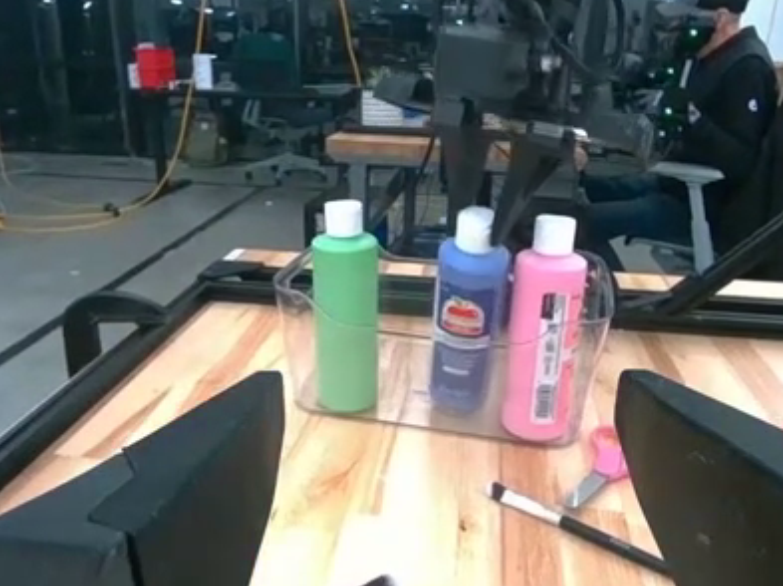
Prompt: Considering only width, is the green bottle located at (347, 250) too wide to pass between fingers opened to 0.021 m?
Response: yes

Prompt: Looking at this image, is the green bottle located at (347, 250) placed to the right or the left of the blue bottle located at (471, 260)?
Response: left

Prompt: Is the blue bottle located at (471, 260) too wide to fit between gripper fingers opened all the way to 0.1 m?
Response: no

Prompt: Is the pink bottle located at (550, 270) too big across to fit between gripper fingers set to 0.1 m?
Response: no

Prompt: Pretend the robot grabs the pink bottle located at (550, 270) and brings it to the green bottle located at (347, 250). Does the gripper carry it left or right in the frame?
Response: left

